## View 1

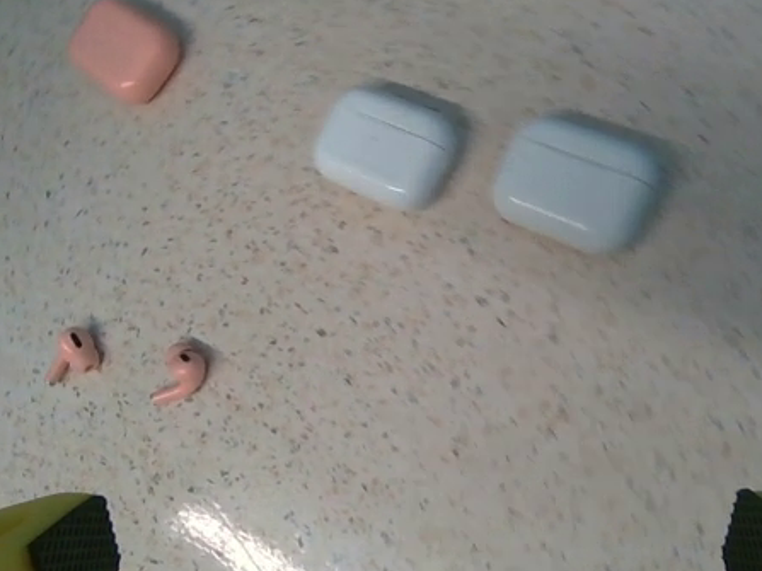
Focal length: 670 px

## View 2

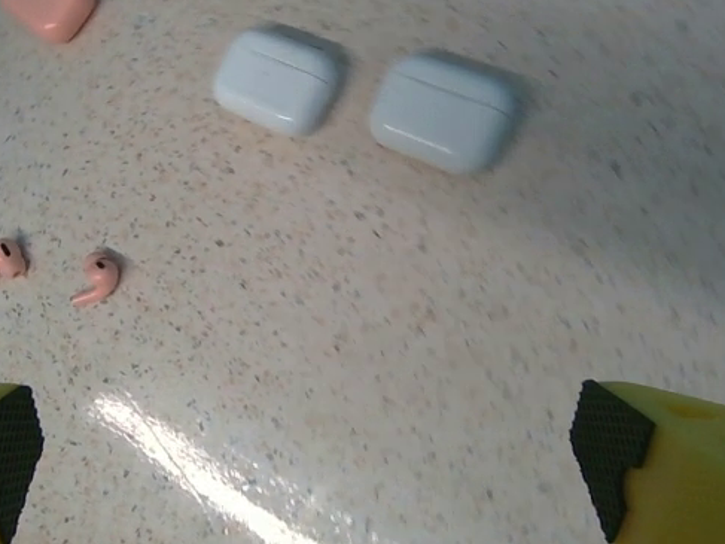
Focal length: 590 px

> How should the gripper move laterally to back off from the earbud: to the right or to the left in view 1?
Right.
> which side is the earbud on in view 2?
Left.
